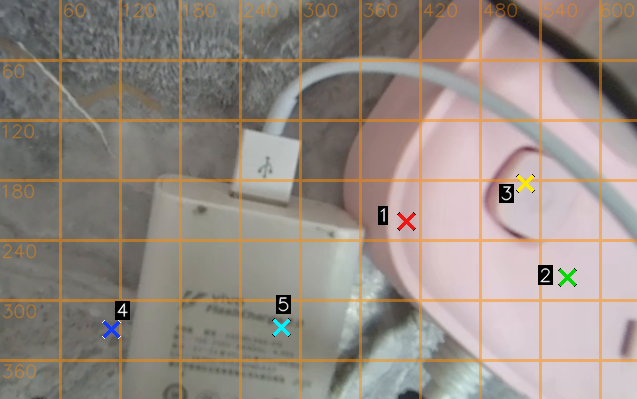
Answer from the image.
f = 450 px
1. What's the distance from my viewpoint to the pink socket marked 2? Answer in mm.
105 mm
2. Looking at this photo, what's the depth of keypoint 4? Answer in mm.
112 mm
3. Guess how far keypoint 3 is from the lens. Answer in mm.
96 mm
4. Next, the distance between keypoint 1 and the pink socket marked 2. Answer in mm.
35 mm
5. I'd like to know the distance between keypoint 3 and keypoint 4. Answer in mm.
100 mm
